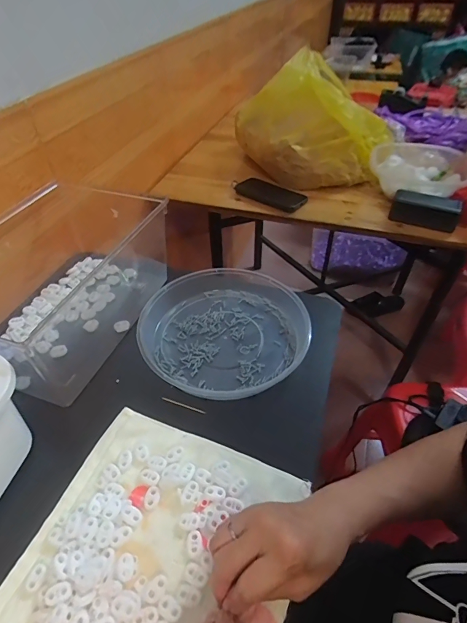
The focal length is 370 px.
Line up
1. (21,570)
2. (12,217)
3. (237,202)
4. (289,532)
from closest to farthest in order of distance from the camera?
(289,532) → (21,570) → (12,217) → (237,202)

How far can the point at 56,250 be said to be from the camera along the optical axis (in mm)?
671

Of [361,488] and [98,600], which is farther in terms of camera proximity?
[361,488]

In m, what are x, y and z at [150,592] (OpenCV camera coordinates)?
(-0.072, 0.245, 0.326)

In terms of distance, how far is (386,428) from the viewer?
813 mm

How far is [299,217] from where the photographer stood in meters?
0.833

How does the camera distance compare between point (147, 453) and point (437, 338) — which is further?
point (437, 338)

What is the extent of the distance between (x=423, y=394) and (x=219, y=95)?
1.188 m

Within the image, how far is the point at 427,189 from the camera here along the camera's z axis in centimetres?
79.8

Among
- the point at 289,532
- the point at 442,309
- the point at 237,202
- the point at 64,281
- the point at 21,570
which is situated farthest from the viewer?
the point at 442,309

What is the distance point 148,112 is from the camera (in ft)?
3.465

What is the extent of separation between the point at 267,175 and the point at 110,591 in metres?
0.890

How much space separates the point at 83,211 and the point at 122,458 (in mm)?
459

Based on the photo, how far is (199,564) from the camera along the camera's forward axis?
34.1 cm

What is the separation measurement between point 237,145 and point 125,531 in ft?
3.146

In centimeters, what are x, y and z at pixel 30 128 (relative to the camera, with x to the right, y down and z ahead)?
(-31.0, -28.0, 56.9)

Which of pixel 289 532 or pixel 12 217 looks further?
pixel 12 217

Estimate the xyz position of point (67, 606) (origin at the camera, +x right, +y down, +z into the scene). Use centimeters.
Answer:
(-13.9, 24.8, 31.3)

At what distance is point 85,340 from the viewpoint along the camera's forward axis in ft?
1.787

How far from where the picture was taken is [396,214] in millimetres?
794

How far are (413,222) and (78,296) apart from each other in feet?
2.251

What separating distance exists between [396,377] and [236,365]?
120.1 centimetres

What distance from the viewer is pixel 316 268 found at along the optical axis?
189.8 centimetres
